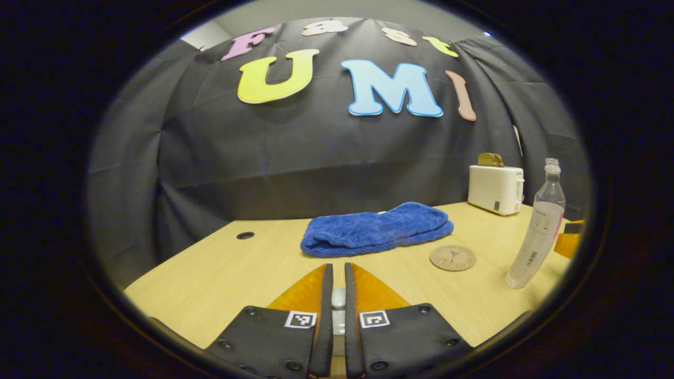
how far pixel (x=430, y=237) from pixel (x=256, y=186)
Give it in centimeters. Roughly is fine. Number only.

57

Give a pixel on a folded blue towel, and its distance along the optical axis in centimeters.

(x=375, y=230), 37 centimeters

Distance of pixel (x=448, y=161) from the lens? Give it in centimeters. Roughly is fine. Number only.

56

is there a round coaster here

Yes

